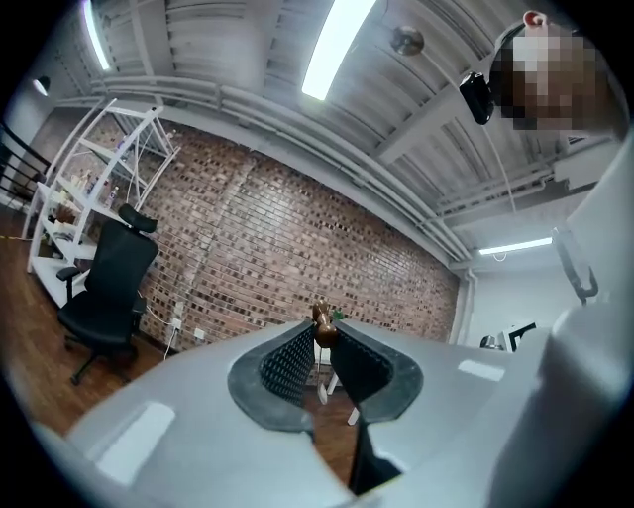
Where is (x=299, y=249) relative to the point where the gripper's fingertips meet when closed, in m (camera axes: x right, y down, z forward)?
(-0.203, -0.054, 1.394)

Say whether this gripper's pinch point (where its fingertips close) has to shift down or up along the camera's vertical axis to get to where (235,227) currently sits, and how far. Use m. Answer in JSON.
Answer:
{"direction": "up", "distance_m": 0.259}

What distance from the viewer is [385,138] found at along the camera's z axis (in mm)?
1412

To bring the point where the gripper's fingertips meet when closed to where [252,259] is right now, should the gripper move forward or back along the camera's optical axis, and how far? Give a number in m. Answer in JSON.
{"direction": "forward", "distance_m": 1.209}

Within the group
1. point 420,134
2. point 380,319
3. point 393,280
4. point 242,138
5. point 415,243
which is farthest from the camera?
point 415,243

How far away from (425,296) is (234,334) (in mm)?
2819

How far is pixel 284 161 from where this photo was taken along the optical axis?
1557 mm

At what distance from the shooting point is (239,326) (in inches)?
46.75

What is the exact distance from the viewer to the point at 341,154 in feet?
4.62

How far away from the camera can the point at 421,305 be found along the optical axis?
2.15 meters

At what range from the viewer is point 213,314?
1.12 m

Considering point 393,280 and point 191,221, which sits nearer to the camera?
point 191,221

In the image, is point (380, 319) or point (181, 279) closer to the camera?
point (181, 279)

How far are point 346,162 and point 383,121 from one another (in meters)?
0.64

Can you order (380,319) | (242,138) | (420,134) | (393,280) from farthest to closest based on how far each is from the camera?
(393,280)
(380,319)
(242,138)
(420,134)

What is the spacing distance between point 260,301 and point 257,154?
1564 millimetres

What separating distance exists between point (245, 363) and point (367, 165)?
6.273 feet

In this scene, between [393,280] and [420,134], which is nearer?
[420,134]

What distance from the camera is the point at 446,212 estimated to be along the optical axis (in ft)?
5.79

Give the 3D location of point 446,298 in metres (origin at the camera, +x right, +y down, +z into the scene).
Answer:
(2.684, 1.027, 2.525)

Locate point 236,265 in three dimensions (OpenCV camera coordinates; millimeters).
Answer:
(-751, 144, 1258)

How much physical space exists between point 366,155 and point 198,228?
177.3 centimetres

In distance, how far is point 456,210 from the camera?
1.62 metres

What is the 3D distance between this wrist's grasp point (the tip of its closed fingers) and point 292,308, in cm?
141.4

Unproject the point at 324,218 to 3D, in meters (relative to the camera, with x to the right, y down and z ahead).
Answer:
(0.061, -0.345, 1.654)

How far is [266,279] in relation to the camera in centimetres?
134.7

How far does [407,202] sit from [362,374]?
2.10 meters
